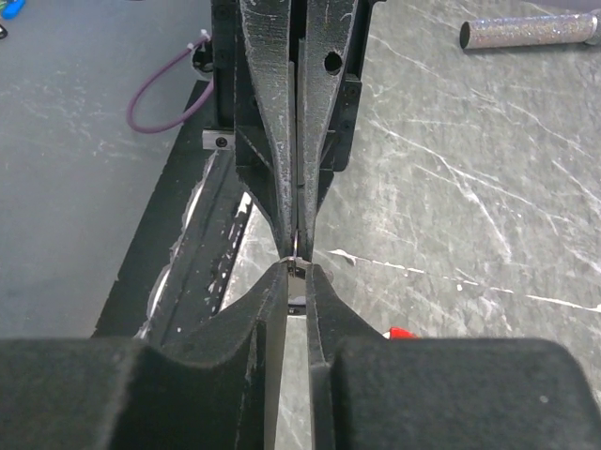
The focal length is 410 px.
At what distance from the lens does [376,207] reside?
0.498 meters

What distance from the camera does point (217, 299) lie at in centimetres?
44.9

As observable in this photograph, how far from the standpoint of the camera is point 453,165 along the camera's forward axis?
524mm

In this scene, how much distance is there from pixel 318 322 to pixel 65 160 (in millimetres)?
532

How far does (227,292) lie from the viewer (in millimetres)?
453

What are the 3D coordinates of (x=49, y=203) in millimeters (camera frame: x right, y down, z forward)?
(-301, -25, 492)

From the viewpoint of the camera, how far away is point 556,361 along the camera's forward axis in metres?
0.032

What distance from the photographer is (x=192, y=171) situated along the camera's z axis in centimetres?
51.0

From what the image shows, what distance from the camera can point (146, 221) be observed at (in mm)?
482

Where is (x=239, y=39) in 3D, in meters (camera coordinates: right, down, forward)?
(-0.026, -0.081, 0.178)

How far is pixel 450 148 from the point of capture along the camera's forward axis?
1.754 feet

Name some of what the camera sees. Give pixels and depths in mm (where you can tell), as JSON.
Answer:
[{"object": "glittery tube", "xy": [534, 30], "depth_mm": 580}, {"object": "tiny dark key", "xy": [293, 299]}]

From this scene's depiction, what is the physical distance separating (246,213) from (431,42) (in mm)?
395

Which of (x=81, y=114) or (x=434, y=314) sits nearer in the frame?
(x=434, y=314)

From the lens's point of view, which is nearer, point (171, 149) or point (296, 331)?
point (296, 331)

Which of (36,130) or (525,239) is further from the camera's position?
(36,130)

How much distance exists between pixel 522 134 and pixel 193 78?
46.1 cm

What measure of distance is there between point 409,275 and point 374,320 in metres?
0.068
